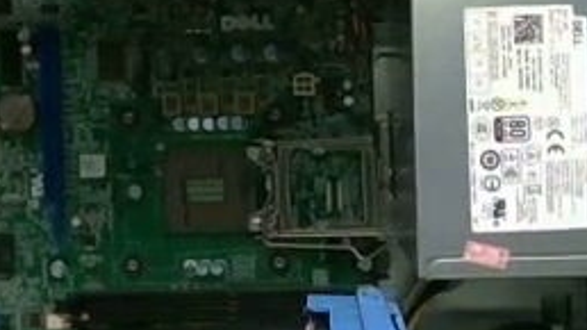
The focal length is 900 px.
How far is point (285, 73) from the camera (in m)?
0.453
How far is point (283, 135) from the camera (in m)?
0.454
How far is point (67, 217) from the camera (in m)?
0.459
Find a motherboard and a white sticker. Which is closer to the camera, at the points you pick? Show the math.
Motherboard: pixel (139, 128), depth ≈ 45.8 cm
White sticker: pixel (528, 53), depth ≈ 30.9 cm
Compare the depths: 30.9 < 45.8
Closer: white sticker
